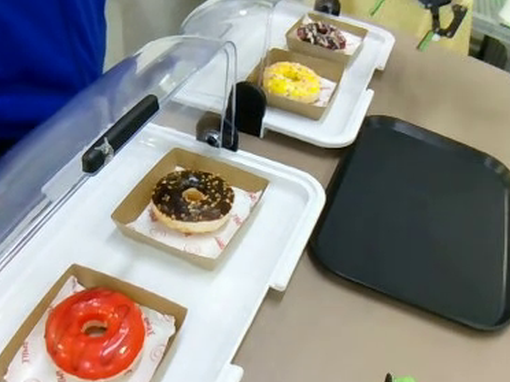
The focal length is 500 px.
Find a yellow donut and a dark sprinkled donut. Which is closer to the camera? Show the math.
Yellow donut: pixel (294, 81), depth ≈ 74.3 cm
Dark sprinkled donut: pixel (321, 33), depth ≈ 85.5 cm
Comparison: 74.3 < 85.5
Closer: yellow donut
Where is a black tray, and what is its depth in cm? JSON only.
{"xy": [418, 223], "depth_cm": 59.3}
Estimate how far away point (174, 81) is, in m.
0.416
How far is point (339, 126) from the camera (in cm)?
70.7
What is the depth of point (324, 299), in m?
0.515
